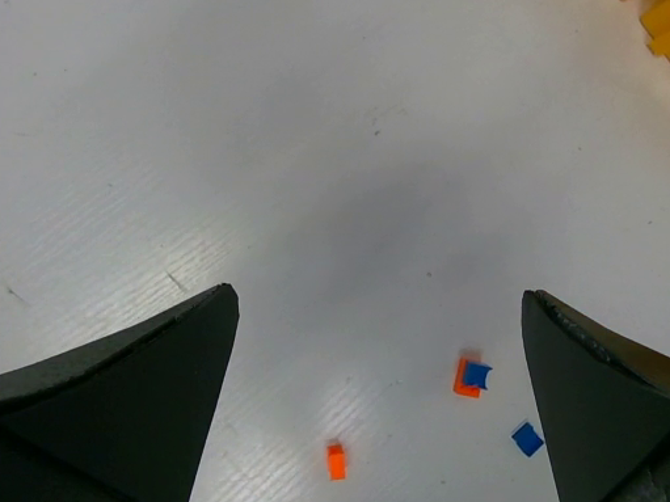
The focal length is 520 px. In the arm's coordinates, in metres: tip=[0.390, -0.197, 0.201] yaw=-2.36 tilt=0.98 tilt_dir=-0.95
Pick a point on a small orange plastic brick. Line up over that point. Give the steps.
Small orange plastic brick: pixel (335, 450)
Spot straight below the gripper: (323, 285)
Gap right in the picture ≈ 0.009 m
Gap up in the picture ≈ -0.105 m
Picture right, in the arm's axes = (cos(yaw), sin(yaw)) = (cos(-2.36), sin(-2.36)) = (-0.710, -0.704)
Picture up, in the arm's axes = (-sin(yaw), cos(yaw)) = (0.704, -0.710)
Move = gap right × picture right + gap up × picture up = 0.009 × (-0.710, -0.704) + (-0.105) × (0.704, -0.710) = (-0.080, 0.068) m
Target = tip + move = (0.390, -0.197) + (-0.080, 0.068) = (0.310, -0.129) m
Length of the move = √((-0.080)² + 0.068²) = 0.105 m
Already lined up (within 0.02 m)? 0.105 ≥ 0.02, so no
